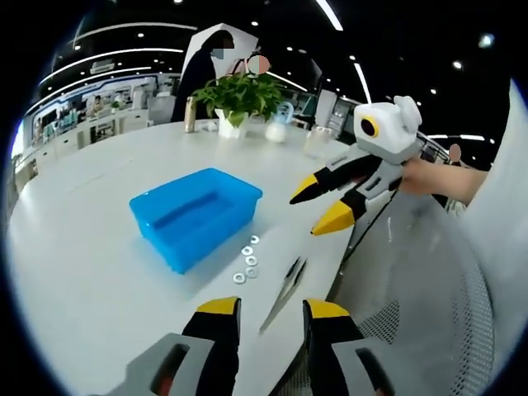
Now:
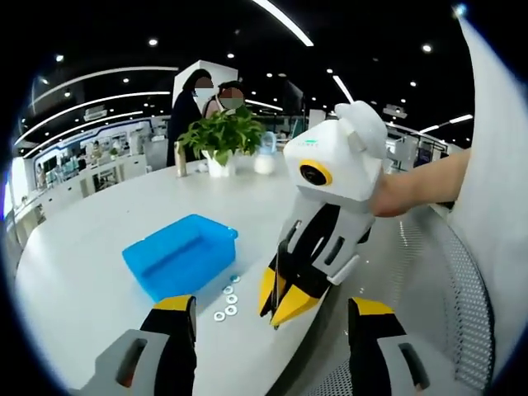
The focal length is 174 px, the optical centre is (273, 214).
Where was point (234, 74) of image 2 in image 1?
[254, 42]
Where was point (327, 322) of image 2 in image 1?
[342, 293]
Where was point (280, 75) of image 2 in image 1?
[301, 51]
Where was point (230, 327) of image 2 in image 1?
[251, 290]
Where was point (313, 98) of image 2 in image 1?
[328, 80]
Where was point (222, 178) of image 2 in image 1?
[232, 139]
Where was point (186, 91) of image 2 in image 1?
[204, 50]
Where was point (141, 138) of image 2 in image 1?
[146, 93]
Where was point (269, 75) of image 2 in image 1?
[289, 49]
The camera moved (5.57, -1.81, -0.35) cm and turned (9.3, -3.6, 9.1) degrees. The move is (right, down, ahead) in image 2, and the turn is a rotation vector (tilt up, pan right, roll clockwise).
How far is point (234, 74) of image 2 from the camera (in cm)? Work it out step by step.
In image 1: (254, 42)
Lens distortion: too large to triangulate
Depth by eye: about 258.8 cm
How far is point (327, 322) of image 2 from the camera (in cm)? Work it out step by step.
In image 1: (342, 293)
Lens distortion: too large to triangulate
Depth by eye: about 18.7 cm
